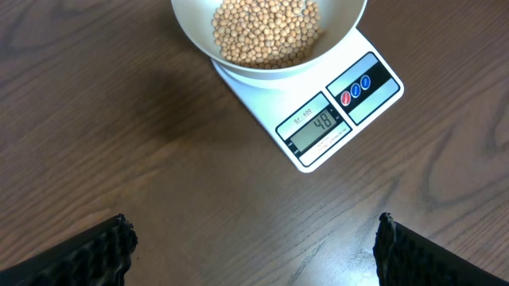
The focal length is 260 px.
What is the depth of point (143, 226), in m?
0.296
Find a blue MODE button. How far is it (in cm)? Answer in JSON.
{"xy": [364, 79], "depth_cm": 28.9}
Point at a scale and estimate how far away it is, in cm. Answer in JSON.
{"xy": [313, 107], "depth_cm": 28.6}
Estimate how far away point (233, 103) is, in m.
0.309
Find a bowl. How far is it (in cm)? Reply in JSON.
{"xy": [342, 20], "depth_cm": 23.2}
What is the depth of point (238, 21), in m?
0.274
